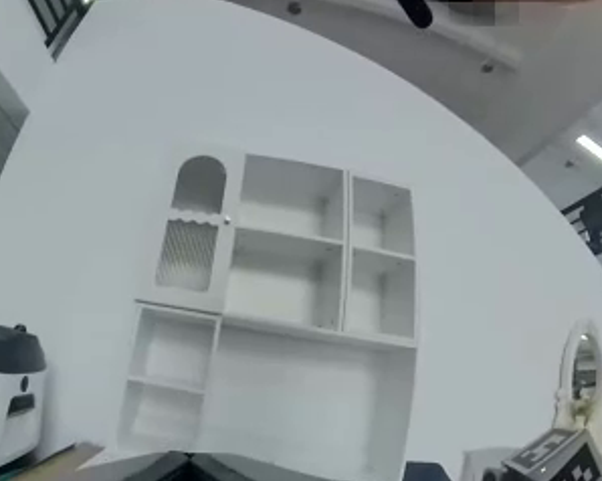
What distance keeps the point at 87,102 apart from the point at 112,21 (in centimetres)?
96.7

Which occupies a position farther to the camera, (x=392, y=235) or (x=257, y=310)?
(x=392, y=235)

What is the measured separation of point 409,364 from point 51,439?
1478 millimetres

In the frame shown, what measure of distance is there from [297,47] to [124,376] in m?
2.227

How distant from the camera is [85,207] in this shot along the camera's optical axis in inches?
47.30

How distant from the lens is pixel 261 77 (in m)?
1.796

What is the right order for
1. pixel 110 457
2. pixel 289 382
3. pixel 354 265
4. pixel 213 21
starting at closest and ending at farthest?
pixel 110 457
pixel 289 382
pixel 354 265
pixel 213 21

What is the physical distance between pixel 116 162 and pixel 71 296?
716 mm

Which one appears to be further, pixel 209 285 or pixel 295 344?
pixel 295 344

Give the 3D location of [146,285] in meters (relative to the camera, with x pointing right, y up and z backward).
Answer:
(-0.501, -0.141, -0.899)

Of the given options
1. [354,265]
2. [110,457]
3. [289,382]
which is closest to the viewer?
[110,457]

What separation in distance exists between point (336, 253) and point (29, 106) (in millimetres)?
1983

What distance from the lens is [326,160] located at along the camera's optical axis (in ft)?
5.372

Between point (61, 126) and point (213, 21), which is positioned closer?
point (61, 126)

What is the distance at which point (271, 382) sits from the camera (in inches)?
45.00

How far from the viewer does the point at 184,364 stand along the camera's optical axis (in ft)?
3.490

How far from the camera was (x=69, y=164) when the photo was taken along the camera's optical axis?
4.168 feet

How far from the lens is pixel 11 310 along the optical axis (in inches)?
36.11

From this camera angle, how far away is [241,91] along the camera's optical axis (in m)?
1.704

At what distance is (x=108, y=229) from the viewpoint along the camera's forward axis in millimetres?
1188

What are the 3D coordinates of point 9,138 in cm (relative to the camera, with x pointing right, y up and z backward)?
(-229.9, 101.1, -175.4)

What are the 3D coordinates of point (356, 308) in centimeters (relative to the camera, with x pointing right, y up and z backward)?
(24.9, -28.8, -135.8)

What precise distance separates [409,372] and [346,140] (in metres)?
1.207
